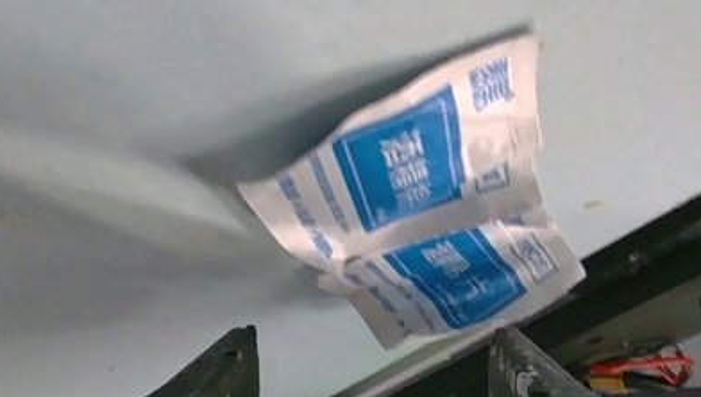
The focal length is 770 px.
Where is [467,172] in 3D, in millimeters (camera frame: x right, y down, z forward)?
(21, -4, 135)

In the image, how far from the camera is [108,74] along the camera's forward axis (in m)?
0.095

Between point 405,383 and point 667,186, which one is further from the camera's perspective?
point 405,383

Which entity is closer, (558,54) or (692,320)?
(558,54)

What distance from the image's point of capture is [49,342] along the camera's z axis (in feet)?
0.500

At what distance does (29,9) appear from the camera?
0.084 metres

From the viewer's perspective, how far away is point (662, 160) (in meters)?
0.164

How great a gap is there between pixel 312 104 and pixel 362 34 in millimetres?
14

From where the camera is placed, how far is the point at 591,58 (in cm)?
12.3

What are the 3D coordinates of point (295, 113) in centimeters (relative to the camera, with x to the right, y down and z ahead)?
(-0.8, -1.2, 11.3)

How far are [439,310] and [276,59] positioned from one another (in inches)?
3.24

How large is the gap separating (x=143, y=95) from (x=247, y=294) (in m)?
0.069

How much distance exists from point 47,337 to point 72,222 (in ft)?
0.135

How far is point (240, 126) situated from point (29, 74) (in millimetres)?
30

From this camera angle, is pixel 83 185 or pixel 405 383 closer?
pixel 83 185

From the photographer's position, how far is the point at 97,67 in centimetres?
9.4

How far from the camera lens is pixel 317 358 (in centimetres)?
20.8

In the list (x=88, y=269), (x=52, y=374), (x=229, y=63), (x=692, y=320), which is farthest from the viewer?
(x=692, y=320)

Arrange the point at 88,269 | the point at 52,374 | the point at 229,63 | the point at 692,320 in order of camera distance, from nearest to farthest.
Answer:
the point at 229,63
the point at 88,269
the point at 52,374
the point at 692,320

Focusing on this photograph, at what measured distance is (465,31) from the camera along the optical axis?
108 millimetres

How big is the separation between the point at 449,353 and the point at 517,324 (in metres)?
0.023

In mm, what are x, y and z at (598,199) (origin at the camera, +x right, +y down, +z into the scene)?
(56, 0, 171)

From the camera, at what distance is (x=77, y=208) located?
0.117 m
